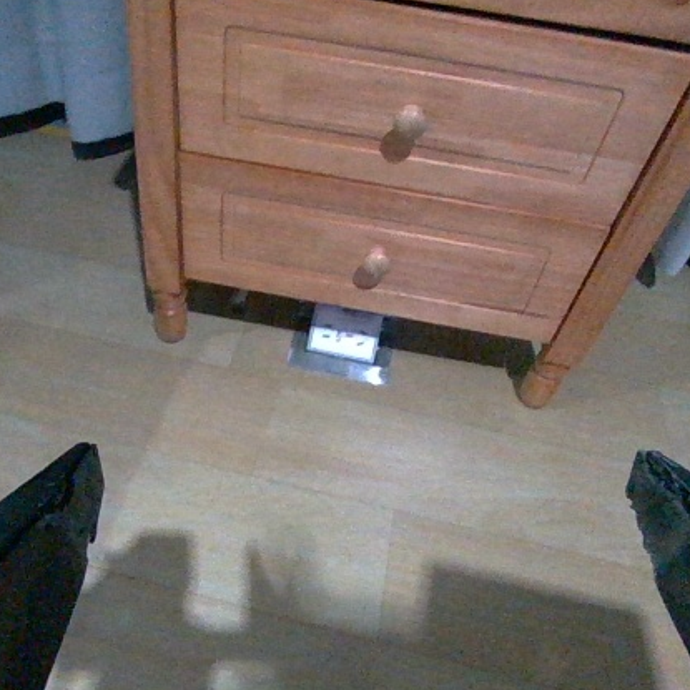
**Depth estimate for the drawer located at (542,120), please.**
Maybe 49.6 centimeters.

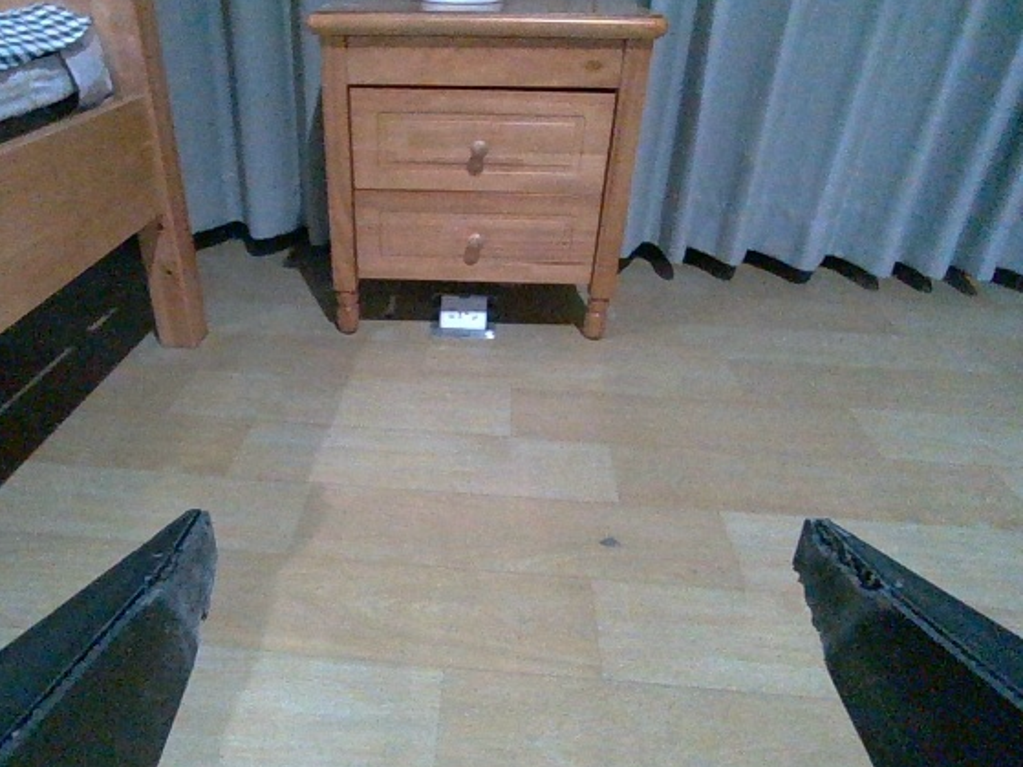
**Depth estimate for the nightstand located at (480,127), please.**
Maybe 105.8 centimeters.

